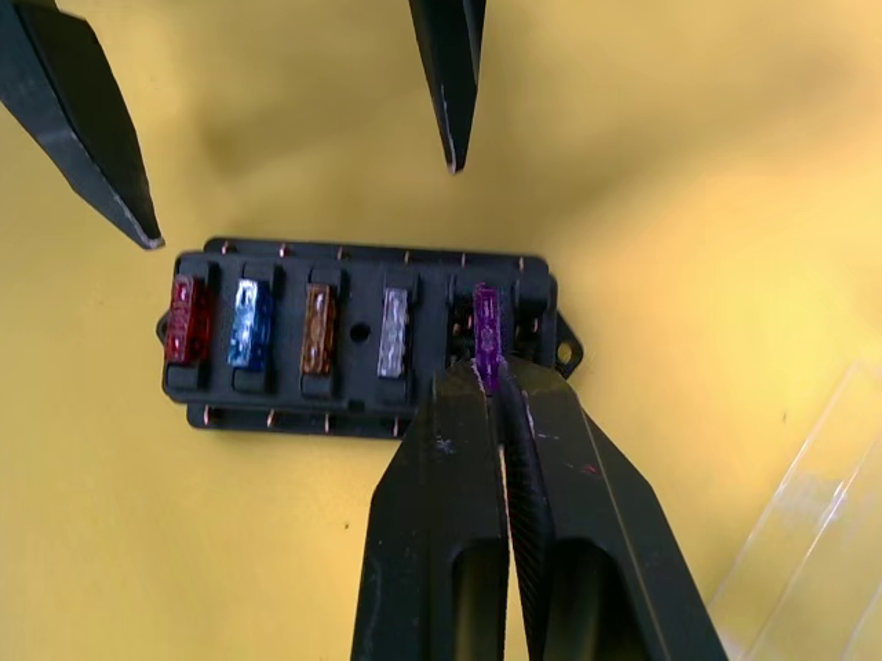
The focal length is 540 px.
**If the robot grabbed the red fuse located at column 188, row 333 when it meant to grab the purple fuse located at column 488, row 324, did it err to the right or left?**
left

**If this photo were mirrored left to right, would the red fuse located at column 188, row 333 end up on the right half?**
yes

